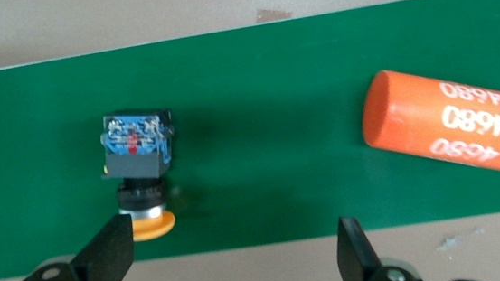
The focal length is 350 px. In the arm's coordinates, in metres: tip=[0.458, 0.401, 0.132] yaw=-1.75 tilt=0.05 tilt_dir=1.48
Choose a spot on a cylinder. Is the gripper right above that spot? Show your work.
Cylinder: at (447, 120)
Going straight down, the gripper lands at: (249, 176)
Error right in the picture ≈ 0.114 m
Error up in the picture ≈ 0.043 m
Picture right, in the arm's axes = (cos(yaw), sin(yaw)) = (cos(-1.75), sin(-1.75)) = (-0.178, -0.984)
Picture up, in the arm's axes = (-sin(yaw), cos(yaw)) = (0.984, -0.178)
Move = error right * picture right + error up * picture up = 0.114 * (-0.178, -0.984) + 0.043 * (0.984, -0.178) = (0.022, -0.120) m
Goal = tip + move = (0.458, 0.401) + (0.022, -0.120) = (0.480, 0.281) m
Distance to move = sqrt(0.022^2 + (-0.120)^2) = 0.122 m
Lined up (within 0.02 m)? 0.122 >= 0.02, so no
